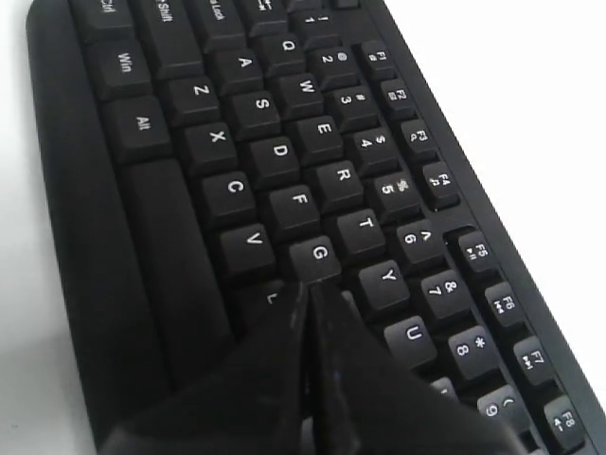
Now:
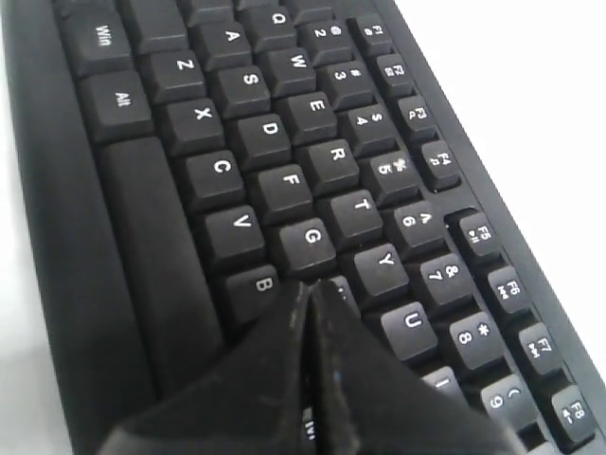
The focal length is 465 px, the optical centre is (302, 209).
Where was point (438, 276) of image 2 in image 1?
[438, 291]
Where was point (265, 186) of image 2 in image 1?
[276, 205]
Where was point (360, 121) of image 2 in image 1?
[364, 143]
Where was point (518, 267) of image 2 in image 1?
[513, 283]
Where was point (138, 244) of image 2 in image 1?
[158, 259]
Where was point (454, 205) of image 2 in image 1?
[453, 223]
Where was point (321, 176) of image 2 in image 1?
[328, 196]
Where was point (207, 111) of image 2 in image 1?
[222, 134]
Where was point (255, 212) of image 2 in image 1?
[266, 230]
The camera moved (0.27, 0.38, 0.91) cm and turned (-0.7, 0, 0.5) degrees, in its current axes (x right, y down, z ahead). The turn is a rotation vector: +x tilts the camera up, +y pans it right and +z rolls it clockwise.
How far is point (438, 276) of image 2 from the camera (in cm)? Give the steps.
Match in image 1: (438, 291)
Lens distortion: small
Corrected for the turn = (438, 291) rotated by (0.7, 0, -0.5) degrees = (438, 284)
Shift in y = 284 - 276 = 8 px, too small to triangulate
Depth by eye: about 14.2 cm
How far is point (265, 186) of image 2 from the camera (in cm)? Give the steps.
Match in image 1: (276, 205)
Lens distortion: small
Corrected for the turn = (276, 205) rotated by (0.7, 0, -0.5) degrees = (276, 200)
Shift in y = 200 - 186 = 14 px
Pixels from centre = 200 - 209 = -9 px
Depth = (focal length * move down - pixels from centre * move ahead) / shift = (465 * 0.38 - (-9) * 0.91) / 14 = (176.7 - (-8.19)) / 14 = 184.89 / 14 = 13.2 cm
